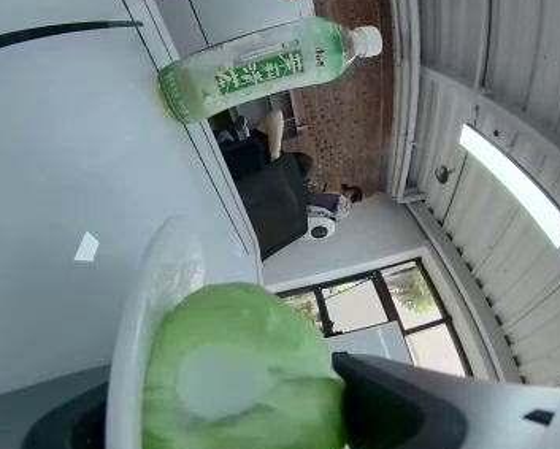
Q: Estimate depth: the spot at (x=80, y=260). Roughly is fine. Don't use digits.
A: Three inches
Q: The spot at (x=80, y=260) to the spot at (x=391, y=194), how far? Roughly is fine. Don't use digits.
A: One hundred fifty inches
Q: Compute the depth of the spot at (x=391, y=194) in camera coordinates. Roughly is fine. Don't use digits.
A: One hundred thirty-five inches
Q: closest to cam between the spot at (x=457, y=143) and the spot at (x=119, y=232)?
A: The spot at (x=119, y=232)
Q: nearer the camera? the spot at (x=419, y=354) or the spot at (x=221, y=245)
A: The spot at (x=221, y=245)
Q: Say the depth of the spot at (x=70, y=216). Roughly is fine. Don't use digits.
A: Three inches
